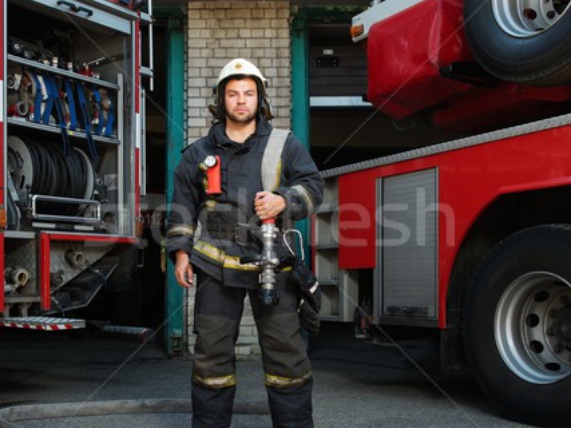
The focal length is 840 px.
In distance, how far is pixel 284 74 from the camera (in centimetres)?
763

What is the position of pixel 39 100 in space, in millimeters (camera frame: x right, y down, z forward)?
(-1524, -700, 5178)

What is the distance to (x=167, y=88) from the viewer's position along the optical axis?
7.79 meters

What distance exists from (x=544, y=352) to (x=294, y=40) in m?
4.51

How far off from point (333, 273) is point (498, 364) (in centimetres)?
170

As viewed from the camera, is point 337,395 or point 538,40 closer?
point 538,40

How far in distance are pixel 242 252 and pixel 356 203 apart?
196cm

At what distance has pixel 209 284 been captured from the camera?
3.65 m

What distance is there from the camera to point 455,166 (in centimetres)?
461

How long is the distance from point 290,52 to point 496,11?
11.9 ft

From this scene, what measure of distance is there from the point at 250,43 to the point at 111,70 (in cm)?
202

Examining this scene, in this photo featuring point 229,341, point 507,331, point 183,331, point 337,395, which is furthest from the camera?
point 183,331

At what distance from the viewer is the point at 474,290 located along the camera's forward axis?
14.7ft

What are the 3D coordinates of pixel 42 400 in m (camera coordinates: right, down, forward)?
(-1.45, 1.11, 4.97)

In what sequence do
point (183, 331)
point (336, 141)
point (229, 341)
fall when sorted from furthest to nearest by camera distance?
point (336, 141) > point (183, 331) > point (229, 341)

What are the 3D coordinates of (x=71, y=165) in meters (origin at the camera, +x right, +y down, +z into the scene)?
(-1.39, -0.32, 5.44)

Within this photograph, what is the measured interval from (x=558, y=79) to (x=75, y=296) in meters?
3.16

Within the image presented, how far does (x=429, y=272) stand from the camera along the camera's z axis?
482 cm

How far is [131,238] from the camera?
5632 mm

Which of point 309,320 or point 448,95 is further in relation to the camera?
point 448,95

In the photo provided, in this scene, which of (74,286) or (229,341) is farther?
(74,286)

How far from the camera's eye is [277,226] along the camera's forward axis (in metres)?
3.71

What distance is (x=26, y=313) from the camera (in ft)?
16.3
